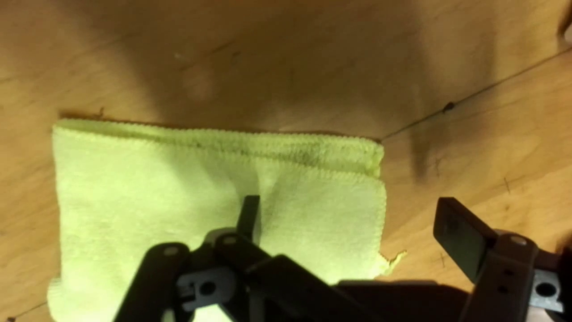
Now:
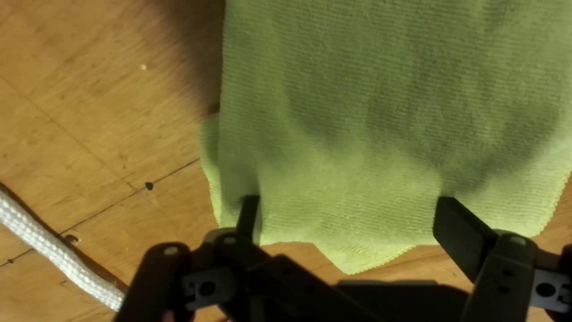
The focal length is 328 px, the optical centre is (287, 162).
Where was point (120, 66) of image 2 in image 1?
out of view
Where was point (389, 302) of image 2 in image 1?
on the gripper
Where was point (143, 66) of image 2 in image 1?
out of view
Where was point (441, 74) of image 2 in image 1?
hidden
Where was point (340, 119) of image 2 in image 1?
hidden
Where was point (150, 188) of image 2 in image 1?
[12, 321]
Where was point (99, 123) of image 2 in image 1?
out of view
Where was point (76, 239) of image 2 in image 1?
out of view
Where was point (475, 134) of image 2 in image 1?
hidden
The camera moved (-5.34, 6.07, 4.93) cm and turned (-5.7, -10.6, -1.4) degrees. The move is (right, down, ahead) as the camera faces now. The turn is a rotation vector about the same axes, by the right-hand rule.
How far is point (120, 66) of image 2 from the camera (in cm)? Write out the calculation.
In image 1: out of view, so can't triangulate
Depth by eye ≈ 15.7 cm
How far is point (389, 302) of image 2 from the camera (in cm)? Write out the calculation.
In image 1: it moves with the camera, so can't triangulate
Depth by eye ≈ 8.8 cm
